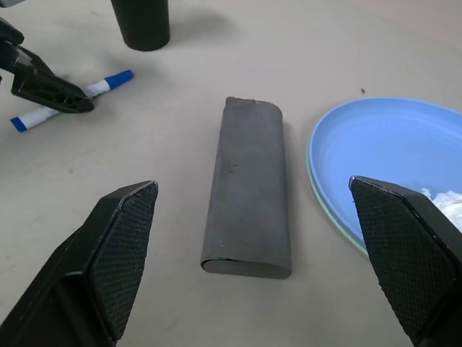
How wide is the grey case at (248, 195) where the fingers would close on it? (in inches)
Somewhere near 2.3 in.
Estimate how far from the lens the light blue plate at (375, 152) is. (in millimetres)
261 mm, roughly.
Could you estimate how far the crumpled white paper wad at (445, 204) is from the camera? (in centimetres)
I'd estimate 21.2 cm.
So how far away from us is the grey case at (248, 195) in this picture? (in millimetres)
The depth is 219 mm.
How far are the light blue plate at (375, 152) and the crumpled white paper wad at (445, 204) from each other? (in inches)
~2.8 in
